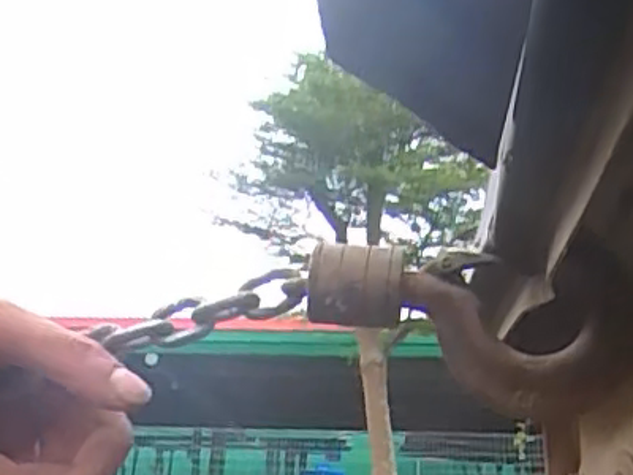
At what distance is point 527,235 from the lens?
0.986 ft

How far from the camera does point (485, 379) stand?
1.052 ft

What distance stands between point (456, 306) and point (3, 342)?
16.7cm

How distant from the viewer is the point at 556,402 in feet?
1.04

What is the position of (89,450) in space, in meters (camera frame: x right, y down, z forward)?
(-0.088, 0.083, 0.344)

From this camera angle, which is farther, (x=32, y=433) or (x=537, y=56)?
(x=32, y=433)

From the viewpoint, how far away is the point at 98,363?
1.066 ft

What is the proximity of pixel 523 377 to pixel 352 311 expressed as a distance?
0.07m

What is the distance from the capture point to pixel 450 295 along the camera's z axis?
32.4 cm

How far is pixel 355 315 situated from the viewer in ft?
1.08

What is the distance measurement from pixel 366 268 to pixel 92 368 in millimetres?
107

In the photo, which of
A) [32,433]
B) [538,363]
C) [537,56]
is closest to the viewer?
[537,56]

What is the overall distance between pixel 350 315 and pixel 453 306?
3.8 centimetres

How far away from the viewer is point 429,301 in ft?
1.07

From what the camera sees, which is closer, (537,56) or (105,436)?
(537,56)

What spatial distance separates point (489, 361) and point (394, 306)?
0.132 feet

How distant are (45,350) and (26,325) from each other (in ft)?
0.04

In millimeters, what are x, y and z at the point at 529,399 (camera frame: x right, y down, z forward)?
(76, 58, 314)

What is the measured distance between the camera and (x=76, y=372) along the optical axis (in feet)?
1.06

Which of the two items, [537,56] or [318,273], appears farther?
[318,273]

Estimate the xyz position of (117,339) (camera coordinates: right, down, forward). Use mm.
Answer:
(-76, 39, 341)

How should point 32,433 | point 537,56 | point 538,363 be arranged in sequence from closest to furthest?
point 537,56 → point 538,363 → point 32,433

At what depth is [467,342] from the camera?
318 mm
